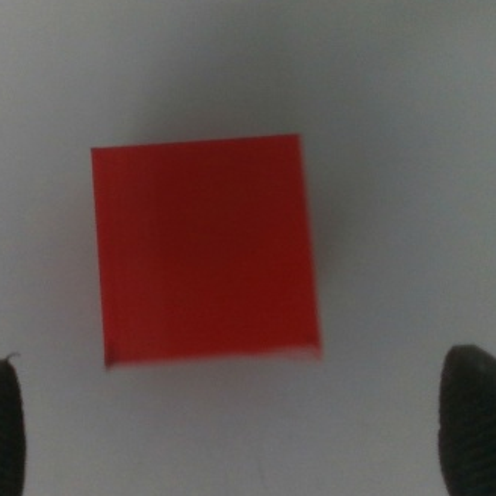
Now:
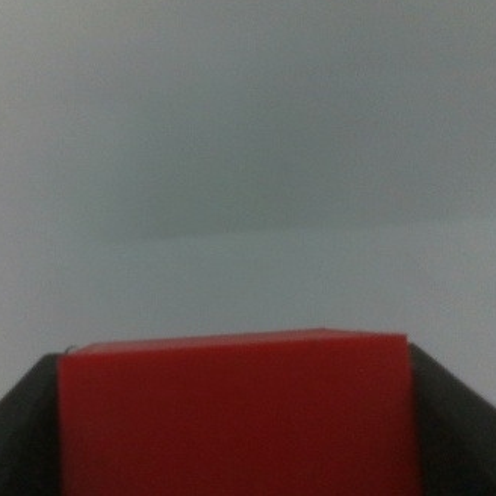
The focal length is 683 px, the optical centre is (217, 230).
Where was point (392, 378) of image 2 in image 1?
on the gripper
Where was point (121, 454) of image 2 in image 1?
moved
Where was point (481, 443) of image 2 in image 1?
on the gripper
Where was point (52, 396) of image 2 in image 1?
on the gripper
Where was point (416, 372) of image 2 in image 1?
on the gripper
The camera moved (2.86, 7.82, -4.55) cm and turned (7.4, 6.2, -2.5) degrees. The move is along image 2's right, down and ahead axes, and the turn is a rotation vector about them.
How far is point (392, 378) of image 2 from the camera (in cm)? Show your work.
Same point in image 1: it moves with the camera, so can't triangulate
Estimated depth ≈ 10.9 cm
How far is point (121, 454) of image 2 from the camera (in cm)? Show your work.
Same point in image 1: it moved, so can't triangulate
Estimated depth ≈ 10.4 cm
